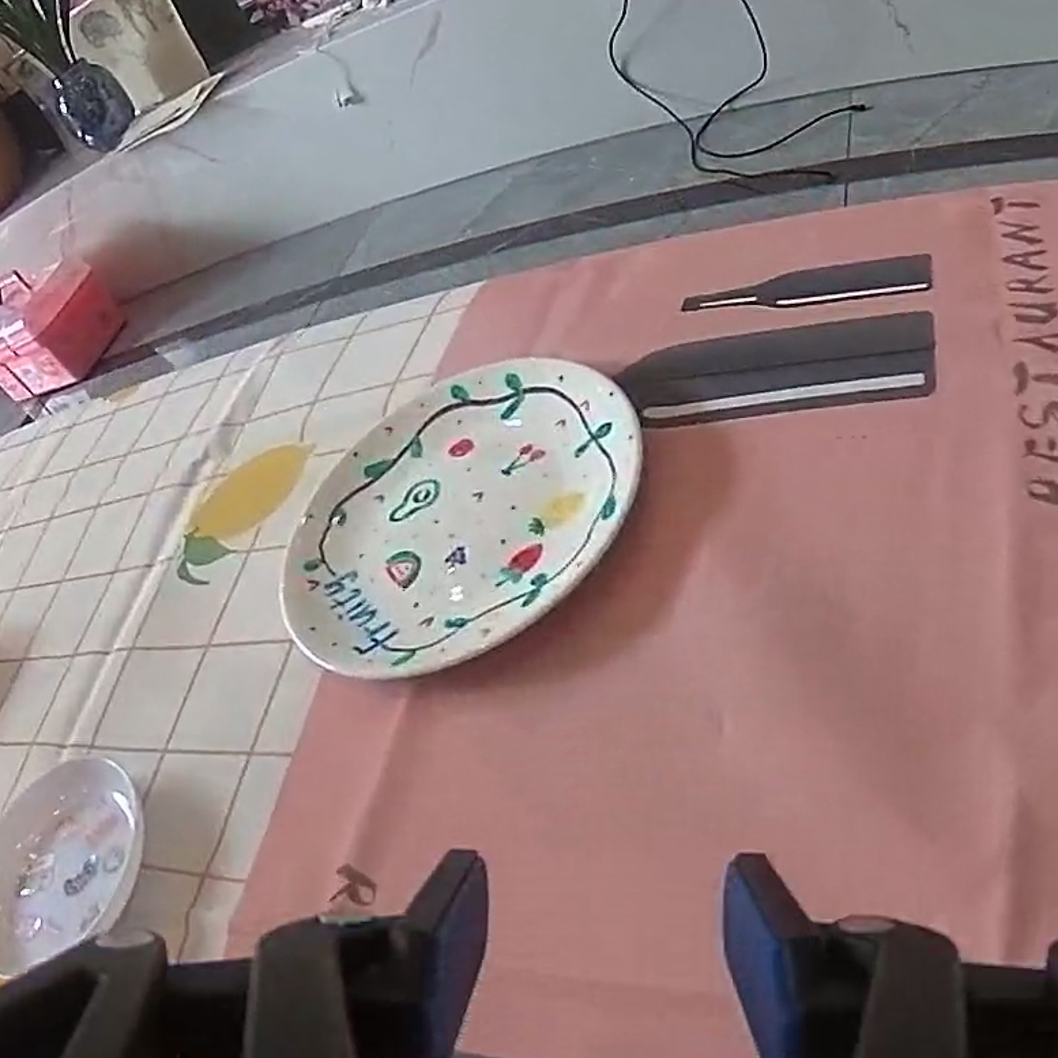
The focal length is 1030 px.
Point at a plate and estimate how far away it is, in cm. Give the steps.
Pixel: (499, 486)
Endpoints: (303, 649), (619, 390)
Span in the image = √((619 - 303)² + (649 - 390)²) = 409 px
True span ≈ 14.0 cm
Depth = focal length × true span / span in the image = 1030 × 14.0 / 409 = 35.3 cm
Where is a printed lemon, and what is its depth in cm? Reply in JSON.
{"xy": [249, 493], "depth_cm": 42.7}
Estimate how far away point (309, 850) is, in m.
0.302
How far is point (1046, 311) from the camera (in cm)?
30.6
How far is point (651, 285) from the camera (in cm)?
39.6
